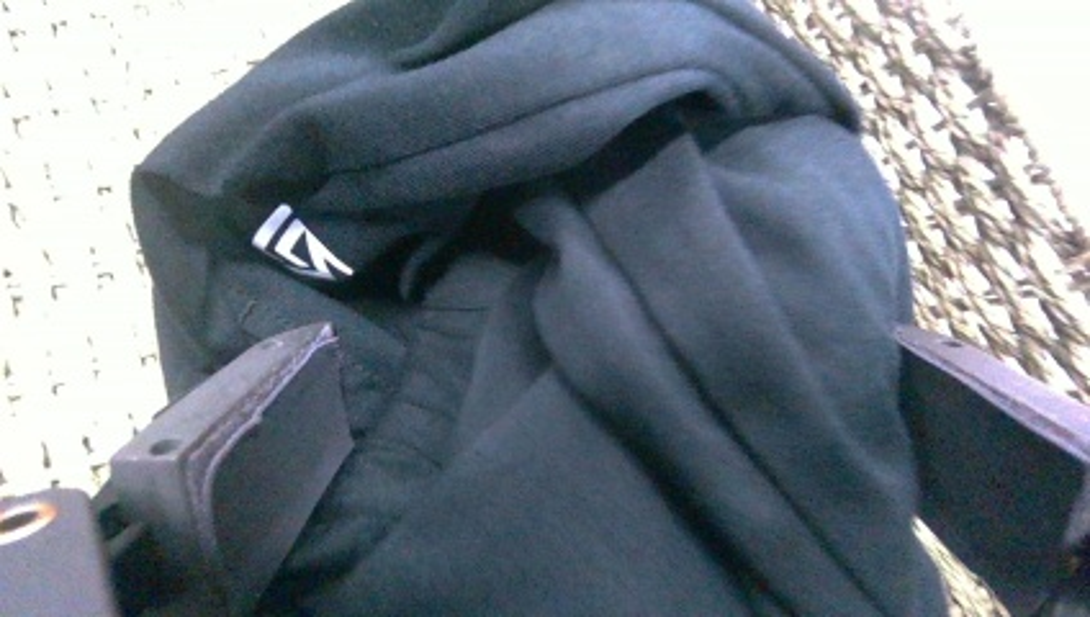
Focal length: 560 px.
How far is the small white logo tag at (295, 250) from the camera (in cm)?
9.2
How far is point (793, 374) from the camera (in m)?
0.060
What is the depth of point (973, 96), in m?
0.140
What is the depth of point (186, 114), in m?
0.157
